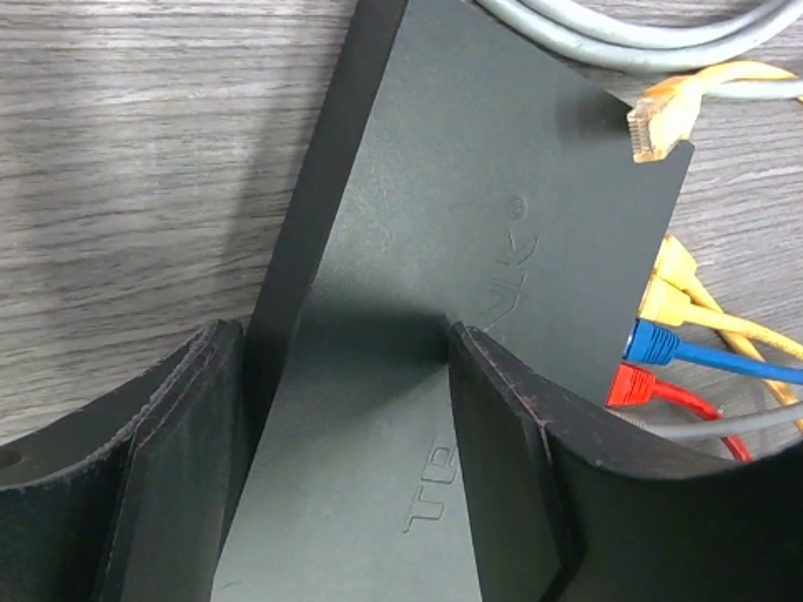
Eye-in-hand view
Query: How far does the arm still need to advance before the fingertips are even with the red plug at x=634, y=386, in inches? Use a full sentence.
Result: Only counting the approach direction, the red plug at x=634, y=386 is forward of the fingertip plane by 0.6 in.
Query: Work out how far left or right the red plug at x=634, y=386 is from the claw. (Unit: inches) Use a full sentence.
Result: I need to move sideways to line up with the red plug at x=634, y=386, and the move is 3.5 in right.
